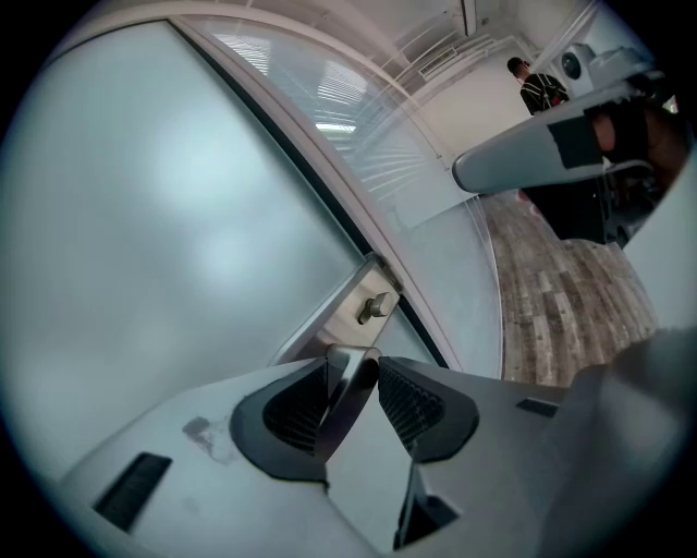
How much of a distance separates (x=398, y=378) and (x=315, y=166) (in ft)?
0.751

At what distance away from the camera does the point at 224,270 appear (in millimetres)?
119

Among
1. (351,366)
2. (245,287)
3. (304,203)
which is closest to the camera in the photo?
(351,366)

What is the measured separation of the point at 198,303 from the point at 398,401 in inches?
6.06

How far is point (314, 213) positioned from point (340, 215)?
0.033 meters

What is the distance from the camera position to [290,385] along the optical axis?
2.44 inches

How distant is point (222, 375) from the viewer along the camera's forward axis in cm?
9.8

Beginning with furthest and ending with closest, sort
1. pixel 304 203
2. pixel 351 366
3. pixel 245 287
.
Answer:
1. pixel 304 203
2. pixel 245 287
3. pixel 351 366

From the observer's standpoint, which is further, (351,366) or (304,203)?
(304,203)

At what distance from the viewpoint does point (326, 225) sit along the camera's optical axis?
195mm

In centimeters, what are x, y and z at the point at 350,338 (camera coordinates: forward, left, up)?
(15.3, 0.1, -5.9)

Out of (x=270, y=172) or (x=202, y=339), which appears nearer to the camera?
(x=202, y=339)

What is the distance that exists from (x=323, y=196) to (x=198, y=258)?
0.503 ft

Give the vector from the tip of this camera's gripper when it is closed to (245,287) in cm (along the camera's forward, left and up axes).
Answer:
(1.8, 9.8, 4.5)

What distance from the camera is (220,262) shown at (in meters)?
0.118

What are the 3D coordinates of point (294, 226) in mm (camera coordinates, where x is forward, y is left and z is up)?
(170, 61, 56)

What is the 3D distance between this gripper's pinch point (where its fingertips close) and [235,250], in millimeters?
136

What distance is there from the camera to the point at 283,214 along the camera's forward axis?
16.4 cm

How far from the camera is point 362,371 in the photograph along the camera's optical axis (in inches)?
3.68

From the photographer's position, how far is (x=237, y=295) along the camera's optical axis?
122mm

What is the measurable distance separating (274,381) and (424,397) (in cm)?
6.5

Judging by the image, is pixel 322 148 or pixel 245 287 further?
pixel 322 148

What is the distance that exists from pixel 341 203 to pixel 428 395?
201 millimetres

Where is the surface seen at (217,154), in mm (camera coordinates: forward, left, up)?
(126, 148, 137)

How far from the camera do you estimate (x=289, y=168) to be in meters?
0.179
